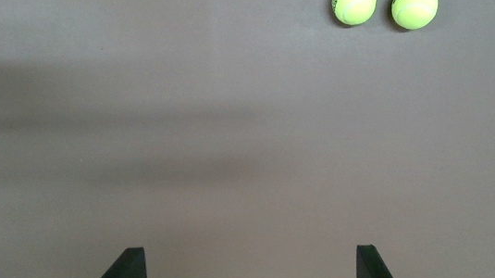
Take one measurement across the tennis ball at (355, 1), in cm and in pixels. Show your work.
Physical size ~ 6.7 cm
Opposite edges: (331, 1), (376, 1)
Size in pixels = 376 - 331 = 45 px
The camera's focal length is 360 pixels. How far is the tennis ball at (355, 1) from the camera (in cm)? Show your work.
Depth = focal length * physical size / size in pixels = 360 * 6.7 / 45 = 53.6 cm
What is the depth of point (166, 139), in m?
0.637
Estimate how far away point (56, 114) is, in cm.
63.0
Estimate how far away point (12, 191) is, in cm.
65.9
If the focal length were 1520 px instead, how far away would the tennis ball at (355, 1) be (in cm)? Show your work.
Depth = focal length * physical size / size in pixels = 1520 * 6.7 / 45 = 226.3 cm
